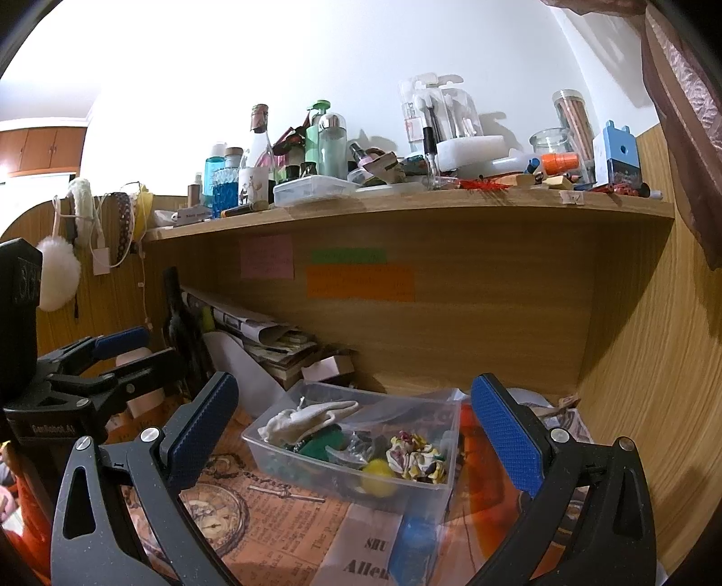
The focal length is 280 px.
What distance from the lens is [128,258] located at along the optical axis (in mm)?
391

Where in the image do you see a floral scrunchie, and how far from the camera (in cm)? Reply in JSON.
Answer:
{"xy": [413, 453], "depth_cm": 27.3}

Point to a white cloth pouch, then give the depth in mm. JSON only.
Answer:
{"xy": [312, 417], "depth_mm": 321}

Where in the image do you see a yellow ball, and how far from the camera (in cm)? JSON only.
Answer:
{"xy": [378, 471], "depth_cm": 26.0}

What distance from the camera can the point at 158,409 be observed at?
1.275 ft

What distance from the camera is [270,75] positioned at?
1.578 ft

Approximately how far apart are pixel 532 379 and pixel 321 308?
414 millimetres

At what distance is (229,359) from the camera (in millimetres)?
446

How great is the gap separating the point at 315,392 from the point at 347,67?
0.626 metres

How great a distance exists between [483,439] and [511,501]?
0.443ft

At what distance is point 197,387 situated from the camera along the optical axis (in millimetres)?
409

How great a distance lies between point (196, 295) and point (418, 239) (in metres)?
0.422

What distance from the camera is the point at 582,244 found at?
0.321 m

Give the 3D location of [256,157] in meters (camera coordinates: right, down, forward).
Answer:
(-0.133, -0.193, 0.328)

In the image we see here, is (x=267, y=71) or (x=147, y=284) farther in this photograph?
(x=267, y=71)

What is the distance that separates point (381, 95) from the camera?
0.411m

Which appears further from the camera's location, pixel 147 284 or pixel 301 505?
pixel 147 284

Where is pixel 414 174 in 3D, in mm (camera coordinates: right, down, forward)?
(54, -112, 230)

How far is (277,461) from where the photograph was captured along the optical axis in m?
0.286

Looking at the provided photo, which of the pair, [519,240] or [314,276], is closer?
[519,240]

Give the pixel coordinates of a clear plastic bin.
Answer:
(266, 451)
